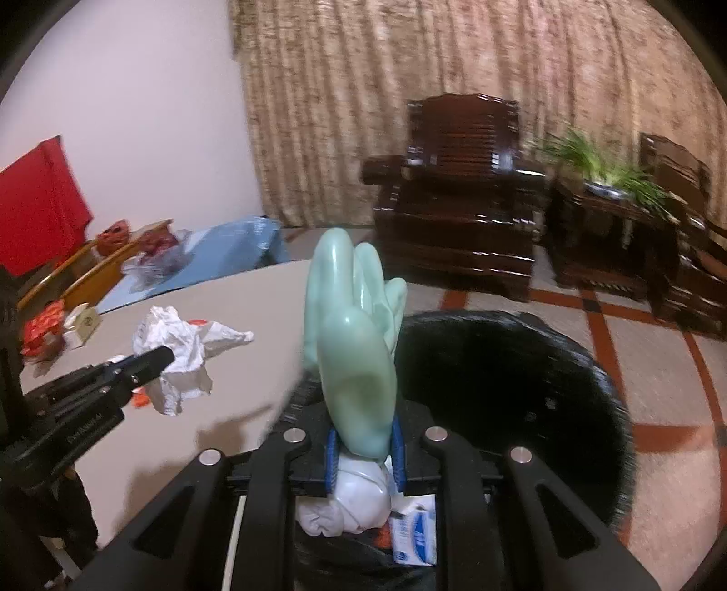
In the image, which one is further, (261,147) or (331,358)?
(261,147)

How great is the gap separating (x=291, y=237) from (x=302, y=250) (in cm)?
39.9

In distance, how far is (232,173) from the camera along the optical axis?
208.0 centimetres

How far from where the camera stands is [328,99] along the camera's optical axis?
172.0 centimetres

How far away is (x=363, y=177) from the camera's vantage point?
1206 mm

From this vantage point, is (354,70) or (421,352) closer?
(421,352)

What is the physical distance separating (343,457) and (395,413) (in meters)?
0.025

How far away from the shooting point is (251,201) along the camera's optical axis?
236.1cm

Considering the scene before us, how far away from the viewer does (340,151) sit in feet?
6.463

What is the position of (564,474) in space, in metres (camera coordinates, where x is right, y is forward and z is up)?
(0.230, 0.216, -0.189)

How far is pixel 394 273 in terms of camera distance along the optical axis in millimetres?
1471

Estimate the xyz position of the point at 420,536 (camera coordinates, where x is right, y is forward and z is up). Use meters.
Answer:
(0.079, 0.286, -0.312)

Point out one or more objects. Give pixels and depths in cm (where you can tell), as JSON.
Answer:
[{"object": "black-lined trash bin", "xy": [523, 378], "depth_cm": 28.0}, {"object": "pale green rubber glove", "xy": [355, 337], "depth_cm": 7.2}, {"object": "small box", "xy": [84, 325]}, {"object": "plant", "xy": [605, 168]}]

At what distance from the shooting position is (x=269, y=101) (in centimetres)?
186.0

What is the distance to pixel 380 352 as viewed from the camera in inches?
3.03

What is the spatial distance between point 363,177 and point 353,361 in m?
1.295

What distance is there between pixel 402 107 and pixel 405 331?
1.906 m

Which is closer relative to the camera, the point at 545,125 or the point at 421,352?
the point at 421,352
